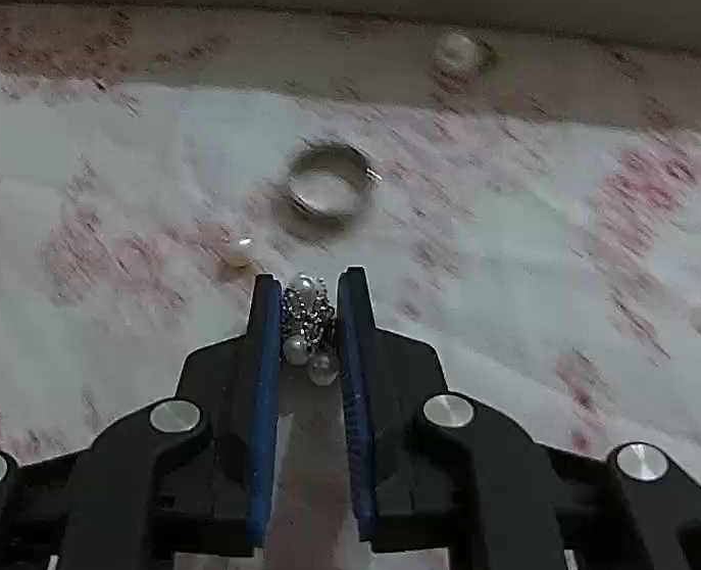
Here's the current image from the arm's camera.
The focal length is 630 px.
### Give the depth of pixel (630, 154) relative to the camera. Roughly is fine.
15 cm

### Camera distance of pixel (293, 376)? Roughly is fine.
13 cm

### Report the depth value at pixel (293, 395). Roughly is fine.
12 cm

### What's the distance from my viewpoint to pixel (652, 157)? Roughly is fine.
15 cm

